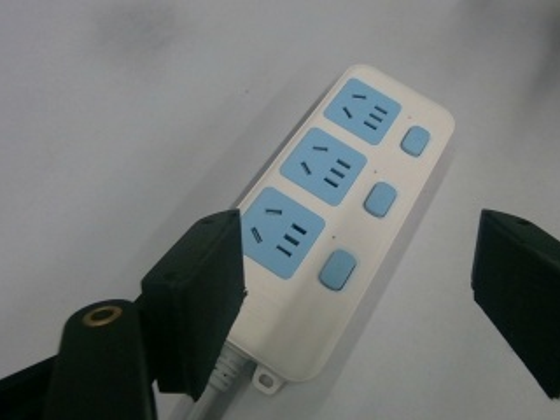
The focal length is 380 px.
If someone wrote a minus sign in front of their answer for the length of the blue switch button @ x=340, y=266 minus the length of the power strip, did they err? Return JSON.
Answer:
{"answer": "no"}
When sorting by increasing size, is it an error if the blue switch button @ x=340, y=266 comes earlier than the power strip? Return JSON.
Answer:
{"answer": "no"}
